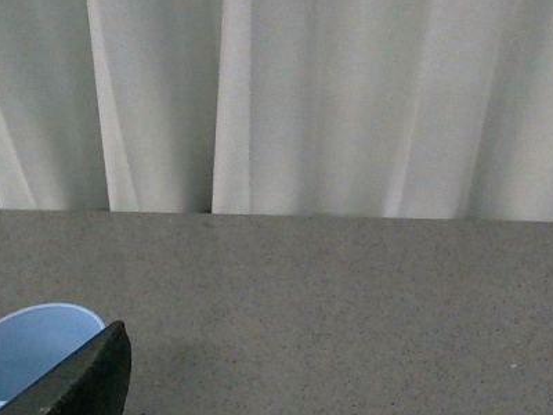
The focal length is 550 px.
| TCP to the blue cup along tool axis | 17.9 centimetres |
| sideways move to the blue cup | 18.2 centimetres left |
| up/down move to align with the blue cup (tool frame) | 17.2 centimetres down |
